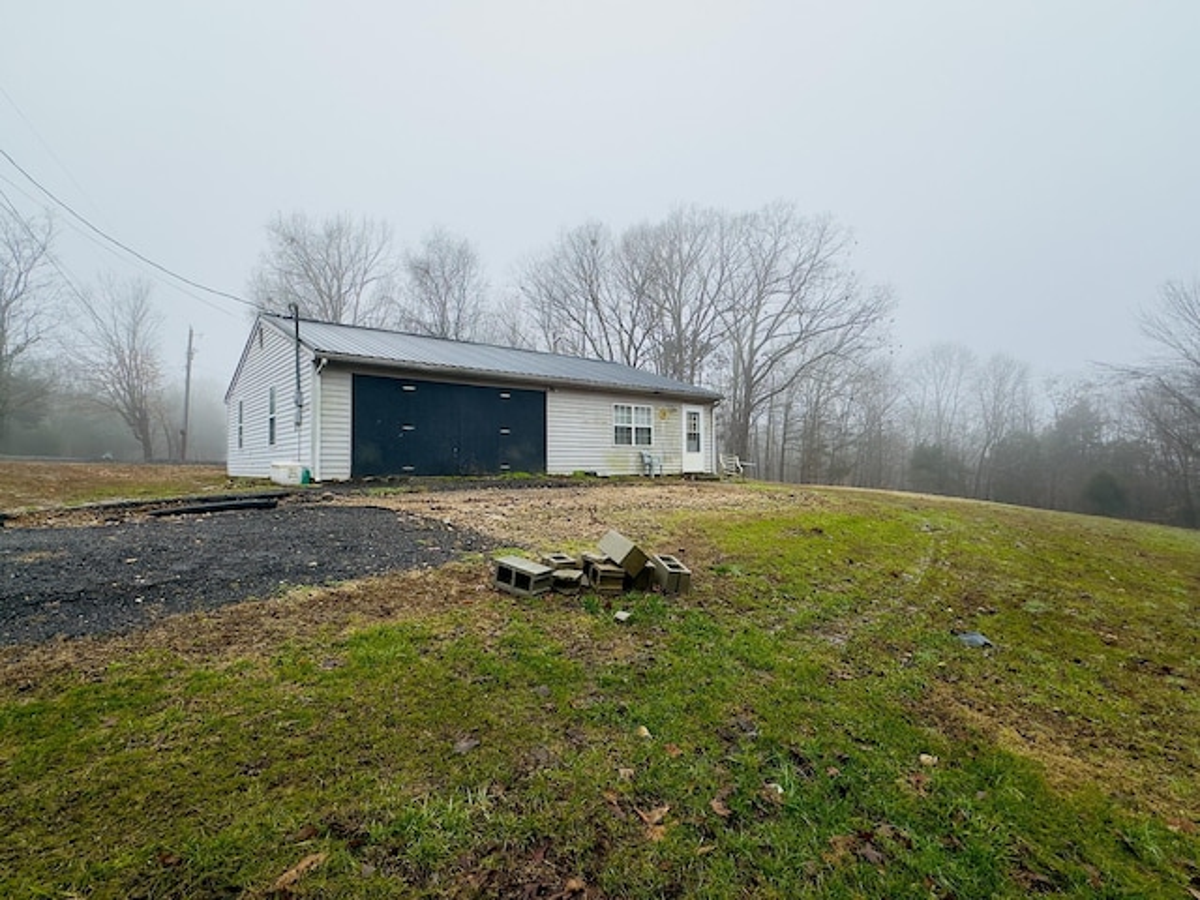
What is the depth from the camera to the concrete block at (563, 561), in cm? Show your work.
Edges: (541, 561), (579, 560)
True span parallel to the image plane ≈ 30.6 cm
Span in pixels = √((579 − 541)² + (561 − 560)²) = 38 px
Focal length ≈ 510 px
Distance = focal length × true span ÷ span in pixels = 510 × 30.6 ÷ 38 = 410.7 cm
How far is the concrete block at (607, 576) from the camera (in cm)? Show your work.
Edges: (585, 574), (625, 574)
True span parallel to the image plane ≈ 31.5 cm
Span in pixels = 625 − 585 = 40 px
Distance = focal length × true span ÷ span in pixels = 510 × 31.5 ÷ 40 = 401.6 cm
